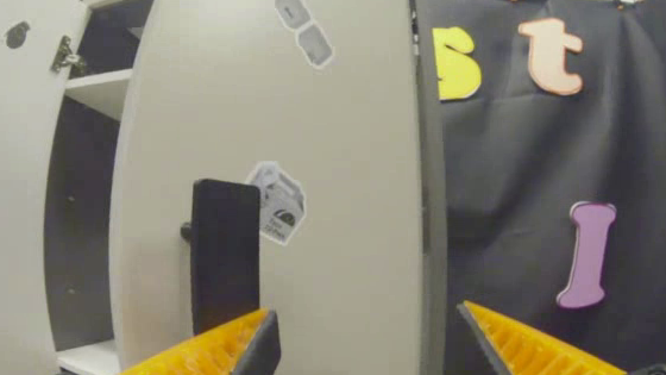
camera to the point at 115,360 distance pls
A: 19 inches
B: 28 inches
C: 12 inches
A
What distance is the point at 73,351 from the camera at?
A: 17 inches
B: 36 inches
A
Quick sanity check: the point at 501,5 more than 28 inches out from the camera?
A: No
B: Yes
B
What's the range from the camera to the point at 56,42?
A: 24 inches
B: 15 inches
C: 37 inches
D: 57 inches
B
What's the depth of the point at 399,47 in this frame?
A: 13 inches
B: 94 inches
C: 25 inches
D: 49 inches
A
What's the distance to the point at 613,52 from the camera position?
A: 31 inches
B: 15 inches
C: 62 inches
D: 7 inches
A
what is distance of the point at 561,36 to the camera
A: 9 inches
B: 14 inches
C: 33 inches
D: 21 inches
C
